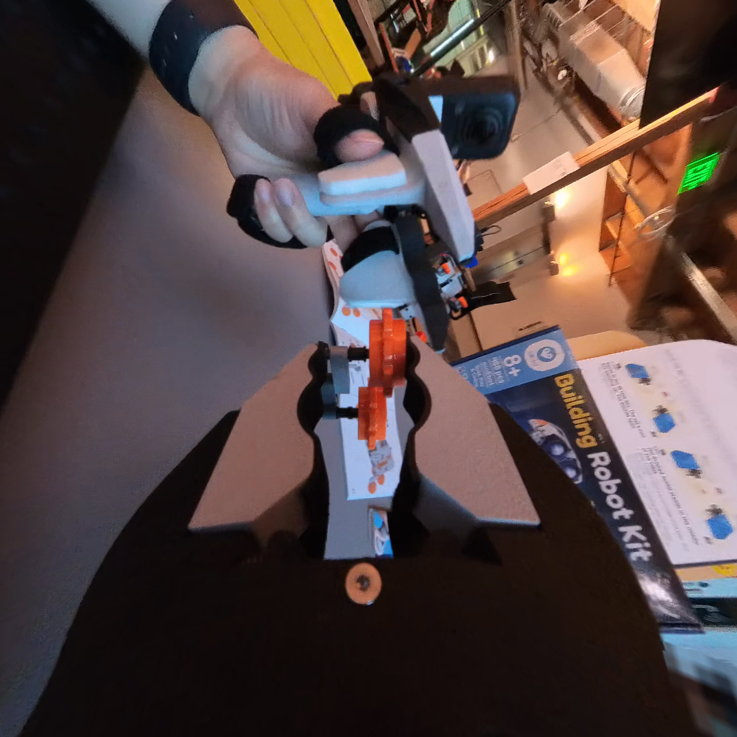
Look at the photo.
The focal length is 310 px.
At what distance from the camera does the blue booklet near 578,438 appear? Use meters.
0.36 meters
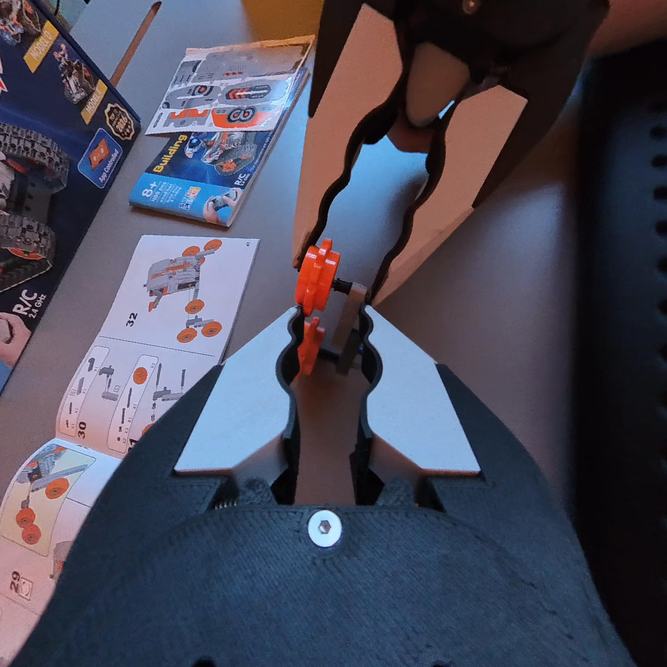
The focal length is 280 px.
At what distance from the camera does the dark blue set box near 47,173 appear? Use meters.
0.25 meters
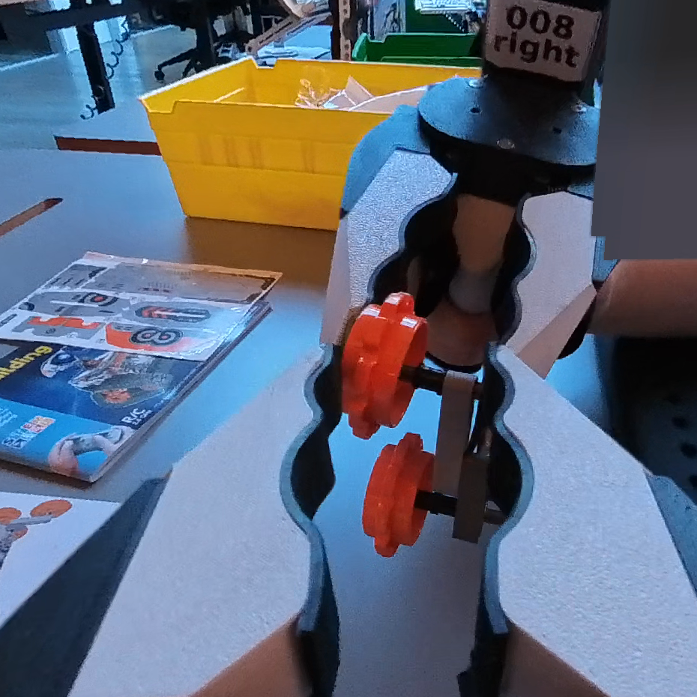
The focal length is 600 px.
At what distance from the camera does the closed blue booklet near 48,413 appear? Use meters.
0.35 meters
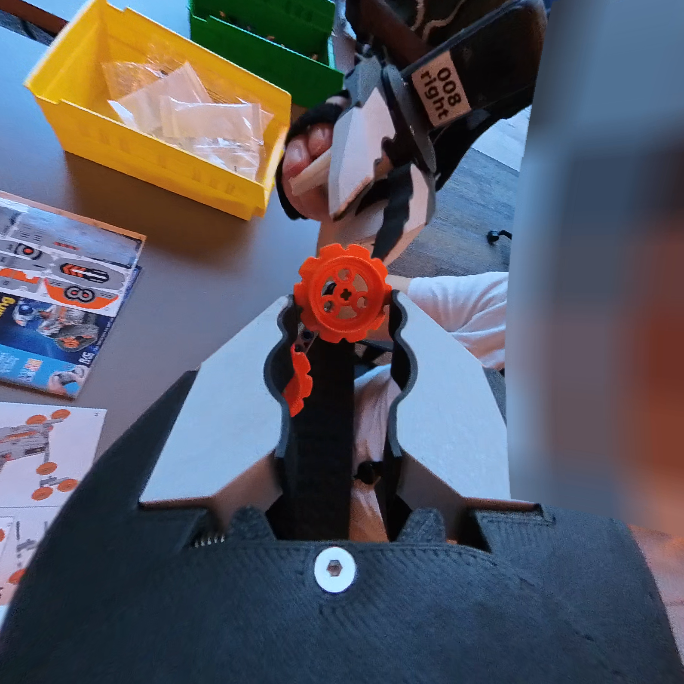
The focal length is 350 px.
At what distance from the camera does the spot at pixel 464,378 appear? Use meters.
0.09 meters
